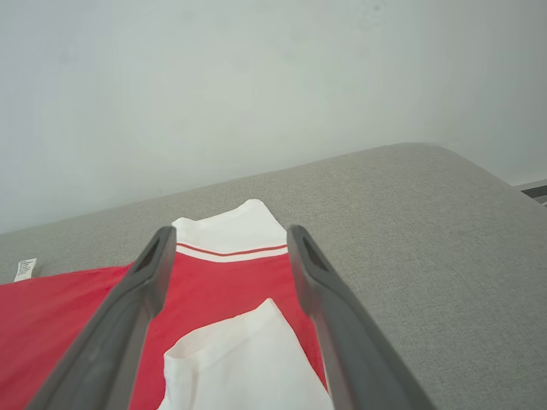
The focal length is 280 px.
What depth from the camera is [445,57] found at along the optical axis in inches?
22.74

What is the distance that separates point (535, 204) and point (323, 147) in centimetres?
37.0

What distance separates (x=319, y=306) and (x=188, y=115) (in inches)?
21.59

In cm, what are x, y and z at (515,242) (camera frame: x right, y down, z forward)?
(25.0, 3.9, 31.2)

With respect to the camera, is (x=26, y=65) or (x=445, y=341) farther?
(x=26, y=65)

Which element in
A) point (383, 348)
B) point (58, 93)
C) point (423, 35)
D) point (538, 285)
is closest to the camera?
point (383, 348)

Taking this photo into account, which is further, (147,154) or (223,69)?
(147,154)

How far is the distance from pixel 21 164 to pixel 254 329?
25.30 inches

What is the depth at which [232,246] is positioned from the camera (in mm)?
328

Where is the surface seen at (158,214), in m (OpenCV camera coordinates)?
(-0.178, 0.016, 0.421)

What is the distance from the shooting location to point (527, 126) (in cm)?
70.8

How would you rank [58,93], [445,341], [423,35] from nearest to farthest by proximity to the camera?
[445,341]
[58,93]
[423,35]

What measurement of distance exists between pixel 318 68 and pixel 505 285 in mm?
450

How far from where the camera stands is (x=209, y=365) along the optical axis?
0.220 metres

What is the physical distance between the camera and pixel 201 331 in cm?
24.5

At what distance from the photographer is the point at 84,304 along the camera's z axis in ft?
0.926

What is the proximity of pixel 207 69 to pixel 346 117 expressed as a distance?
0.302 metres

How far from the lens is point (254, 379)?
21.4 centimetres

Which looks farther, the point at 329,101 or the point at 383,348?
the point at 329,101

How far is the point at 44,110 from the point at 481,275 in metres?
0.722

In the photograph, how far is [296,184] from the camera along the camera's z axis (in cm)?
44.3

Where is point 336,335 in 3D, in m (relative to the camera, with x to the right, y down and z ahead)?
(0.015, 0.032, 0.072)

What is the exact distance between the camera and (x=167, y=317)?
262mm
